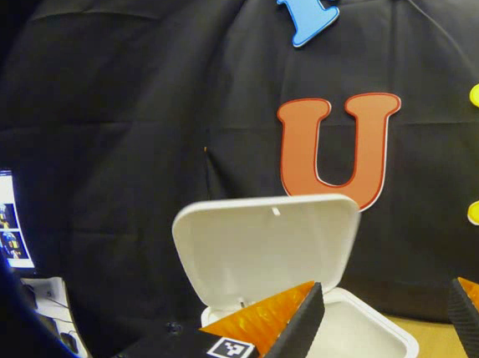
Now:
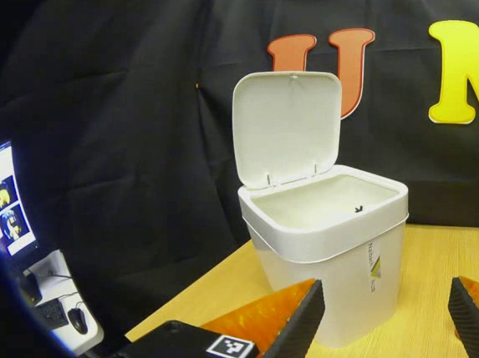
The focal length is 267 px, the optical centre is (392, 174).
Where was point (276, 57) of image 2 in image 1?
[286, 127]
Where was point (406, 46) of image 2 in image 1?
[440, 118]
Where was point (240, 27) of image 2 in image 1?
[250, 85]
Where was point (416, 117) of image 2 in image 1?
[452, 216]
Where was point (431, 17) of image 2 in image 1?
[472, 75]
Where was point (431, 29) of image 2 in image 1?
[473, 94]
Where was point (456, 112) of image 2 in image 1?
out of view
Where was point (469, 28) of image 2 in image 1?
out of view
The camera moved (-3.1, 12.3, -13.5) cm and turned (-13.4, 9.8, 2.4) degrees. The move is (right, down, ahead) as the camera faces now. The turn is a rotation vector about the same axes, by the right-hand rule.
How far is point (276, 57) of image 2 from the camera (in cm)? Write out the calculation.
Same point in image 1: (286, 127)
Lens distortion: too large to triangulate
Depth ≈ 63.8 cm
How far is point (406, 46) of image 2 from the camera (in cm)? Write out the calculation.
Same point in image 1: (440, 118)
Lens distortion: too large to triangulate
Depth ≈ 58.7 cm
